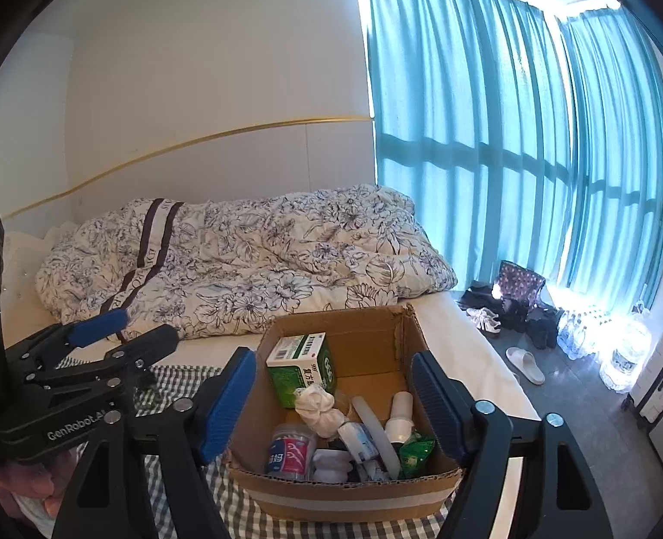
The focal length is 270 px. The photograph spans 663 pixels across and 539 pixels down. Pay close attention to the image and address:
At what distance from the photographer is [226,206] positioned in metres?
1.029

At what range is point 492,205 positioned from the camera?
1.436 meters

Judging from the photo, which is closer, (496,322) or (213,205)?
(213,205)

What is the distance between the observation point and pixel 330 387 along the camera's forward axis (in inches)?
15.24

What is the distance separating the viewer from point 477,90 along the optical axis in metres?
1.128

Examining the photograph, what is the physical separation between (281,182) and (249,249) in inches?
21.06

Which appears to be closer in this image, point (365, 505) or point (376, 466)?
point (365, 505)

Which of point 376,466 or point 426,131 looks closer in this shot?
point 376,466

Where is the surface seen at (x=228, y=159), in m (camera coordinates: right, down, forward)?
(-0.519, -0.562, 1.199)

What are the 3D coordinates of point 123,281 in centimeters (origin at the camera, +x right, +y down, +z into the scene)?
(-77.1, 3.5, 76.5)

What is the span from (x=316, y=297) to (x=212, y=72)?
1.312 m

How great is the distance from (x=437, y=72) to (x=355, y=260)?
1.268 m

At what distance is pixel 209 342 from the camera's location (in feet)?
2.016

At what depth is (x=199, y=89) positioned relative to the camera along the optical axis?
41.05 inches

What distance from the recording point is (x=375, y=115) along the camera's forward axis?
3.986 feet

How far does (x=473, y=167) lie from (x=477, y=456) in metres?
1.616

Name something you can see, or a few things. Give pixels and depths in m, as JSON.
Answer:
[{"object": "white bed", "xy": [456, 333], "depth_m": 0.542}, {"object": "white slipper", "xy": [525, 364], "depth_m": 1.060}, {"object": "dark spotted bag", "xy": [519, 280], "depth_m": 1.535}]

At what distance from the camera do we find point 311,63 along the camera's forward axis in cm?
103.6
